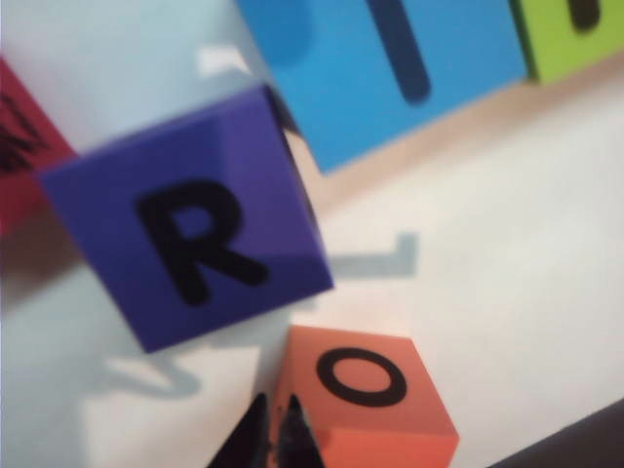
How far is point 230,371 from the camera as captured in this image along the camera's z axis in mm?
176

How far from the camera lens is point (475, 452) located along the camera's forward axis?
0.679ft

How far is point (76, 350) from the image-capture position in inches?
6.48

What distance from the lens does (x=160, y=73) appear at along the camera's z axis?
0.437ft

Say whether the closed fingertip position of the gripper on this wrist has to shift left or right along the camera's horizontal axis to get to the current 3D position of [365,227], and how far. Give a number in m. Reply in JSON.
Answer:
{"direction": "right", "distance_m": 0.025}

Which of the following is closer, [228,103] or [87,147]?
[228,103]

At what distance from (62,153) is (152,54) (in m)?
0.039

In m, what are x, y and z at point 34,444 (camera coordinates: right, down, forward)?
(-0.116, 0.085, 0.179)

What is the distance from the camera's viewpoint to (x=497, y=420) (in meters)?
0.201

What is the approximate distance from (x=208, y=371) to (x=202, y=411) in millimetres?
20

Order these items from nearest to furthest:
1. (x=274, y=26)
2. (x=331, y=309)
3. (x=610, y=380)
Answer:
(x=274, y=26)
(x=331, y=309)
(x=610, y=380)

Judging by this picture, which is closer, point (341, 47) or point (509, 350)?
point (341, 47)

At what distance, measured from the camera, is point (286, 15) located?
0.086 m

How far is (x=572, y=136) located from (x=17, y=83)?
17.6cm

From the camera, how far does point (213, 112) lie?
90 mm

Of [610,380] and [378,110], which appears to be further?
[610,380]

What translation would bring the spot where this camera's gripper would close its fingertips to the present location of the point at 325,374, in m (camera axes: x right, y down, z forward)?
(0.011, 0.009, 0.053)

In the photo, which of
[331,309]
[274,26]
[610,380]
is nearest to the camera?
[274,26]

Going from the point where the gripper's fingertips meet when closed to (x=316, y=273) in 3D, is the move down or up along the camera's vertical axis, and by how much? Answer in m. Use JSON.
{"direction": "up", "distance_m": 0.029}

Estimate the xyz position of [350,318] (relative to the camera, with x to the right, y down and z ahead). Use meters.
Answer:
(0.012, 0.032, 0.172)

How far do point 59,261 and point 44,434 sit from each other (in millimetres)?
79

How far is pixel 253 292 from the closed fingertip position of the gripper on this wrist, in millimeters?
27

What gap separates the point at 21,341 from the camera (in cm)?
16.1

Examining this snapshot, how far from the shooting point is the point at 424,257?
165 millimetres

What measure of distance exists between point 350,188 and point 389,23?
69 mm

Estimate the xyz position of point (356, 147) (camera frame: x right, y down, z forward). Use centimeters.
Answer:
(0.8, -1.9, 9.6)

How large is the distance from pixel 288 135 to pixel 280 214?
52 mm
